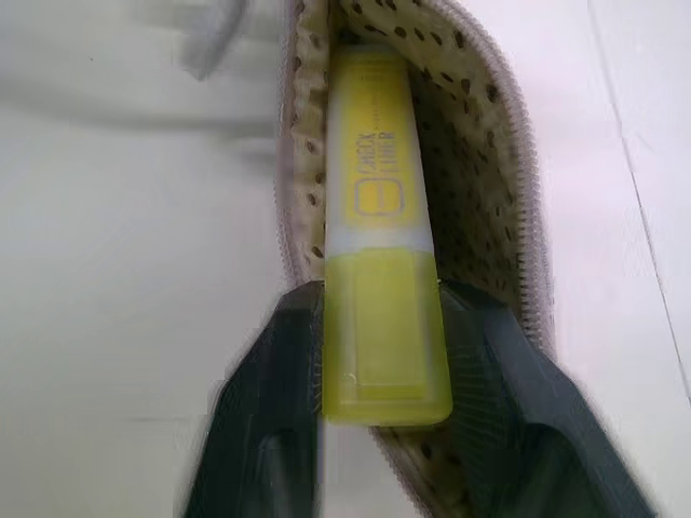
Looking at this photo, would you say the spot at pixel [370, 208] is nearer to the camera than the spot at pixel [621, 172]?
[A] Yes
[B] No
[A] Yes
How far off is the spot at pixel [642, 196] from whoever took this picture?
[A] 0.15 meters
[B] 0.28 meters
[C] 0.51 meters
[B] 0.28 meters
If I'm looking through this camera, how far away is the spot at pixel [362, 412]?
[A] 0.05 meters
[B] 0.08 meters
[B] 0.08 meters
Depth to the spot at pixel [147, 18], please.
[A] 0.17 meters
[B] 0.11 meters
[A] 0.17 meters
